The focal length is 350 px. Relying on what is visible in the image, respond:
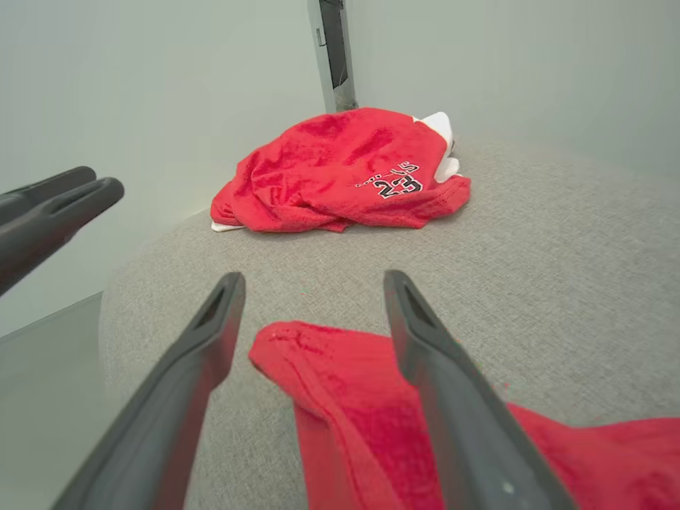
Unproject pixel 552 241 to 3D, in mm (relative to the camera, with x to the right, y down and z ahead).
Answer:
(147, -10, 258)

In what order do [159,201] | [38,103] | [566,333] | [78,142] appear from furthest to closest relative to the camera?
[159,201] > [78,142] > [38,103] > [566,333]

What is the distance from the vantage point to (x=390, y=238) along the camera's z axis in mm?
289

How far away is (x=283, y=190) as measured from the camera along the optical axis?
33.8cm

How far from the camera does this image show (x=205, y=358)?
3.00 inches

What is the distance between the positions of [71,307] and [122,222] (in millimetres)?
216

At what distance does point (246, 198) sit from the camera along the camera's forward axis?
1.145 feet

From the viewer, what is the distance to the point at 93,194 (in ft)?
0.428

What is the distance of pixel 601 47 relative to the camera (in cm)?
54.1

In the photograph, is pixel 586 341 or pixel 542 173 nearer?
pixel 586 341

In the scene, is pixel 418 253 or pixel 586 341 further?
pixel 418 253

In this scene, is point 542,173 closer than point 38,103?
Yes

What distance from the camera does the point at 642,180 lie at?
0.313 m

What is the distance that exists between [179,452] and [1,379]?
3.008 ft

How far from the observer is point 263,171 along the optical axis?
369 mm

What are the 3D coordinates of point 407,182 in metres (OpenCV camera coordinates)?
(0.057, -0.061, 0.301)

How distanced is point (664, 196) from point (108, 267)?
2.908ft

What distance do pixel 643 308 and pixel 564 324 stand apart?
0.144 feet

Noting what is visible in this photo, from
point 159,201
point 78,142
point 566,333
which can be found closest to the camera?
point 566,333

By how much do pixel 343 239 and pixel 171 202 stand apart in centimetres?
59.0

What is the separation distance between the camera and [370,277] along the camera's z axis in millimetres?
258

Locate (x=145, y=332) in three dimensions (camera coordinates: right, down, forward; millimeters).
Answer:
(-161, 65, 274)

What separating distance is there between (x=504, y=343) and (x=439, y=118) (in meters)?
0.227
